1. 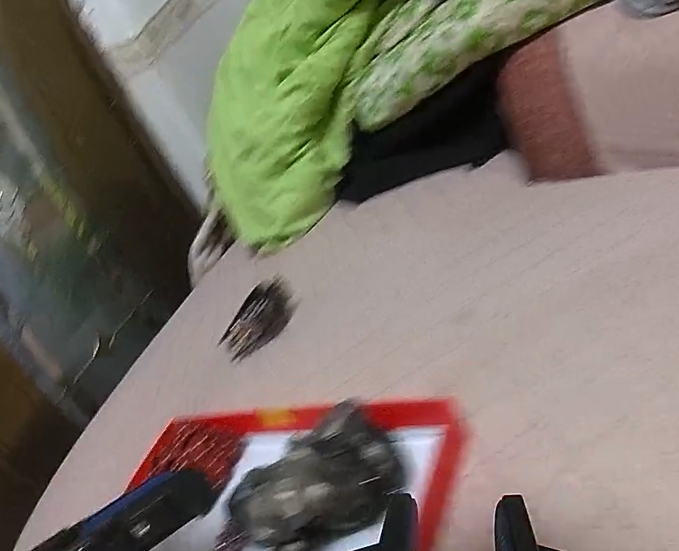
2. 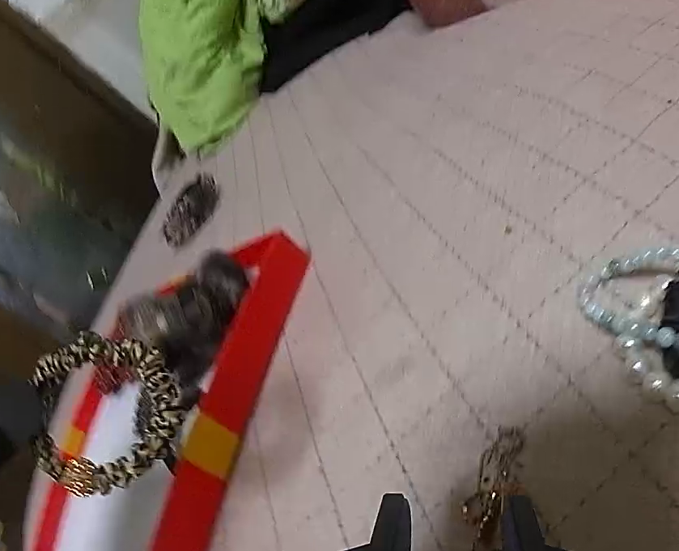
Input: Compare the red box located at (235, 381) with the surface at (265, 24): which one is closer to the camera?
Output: red box located at (235, 381)
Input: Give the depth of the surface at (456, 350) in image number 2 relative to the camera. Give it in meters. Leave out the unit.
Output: 0.190
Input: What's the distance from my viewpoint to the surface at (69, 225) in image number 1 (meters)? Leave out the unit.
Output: 0.995
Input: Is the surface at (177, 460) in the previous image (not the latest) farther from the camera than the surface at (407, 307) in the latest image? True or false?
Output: true
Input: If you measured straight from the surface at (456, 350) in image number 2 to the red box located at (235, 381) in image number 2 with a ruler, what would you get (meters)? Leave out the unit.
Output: 0.124
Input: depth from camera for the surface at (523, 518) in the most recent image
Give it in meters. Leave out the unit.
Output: 0.091
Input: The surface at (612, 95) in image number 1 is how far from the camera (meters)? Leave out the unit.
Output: 0.441
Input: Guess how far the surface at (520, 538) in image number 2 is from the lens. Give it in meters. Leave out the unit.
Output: 0.083
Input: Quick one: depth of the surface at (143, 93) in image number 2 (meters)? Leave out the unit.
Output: 1.190
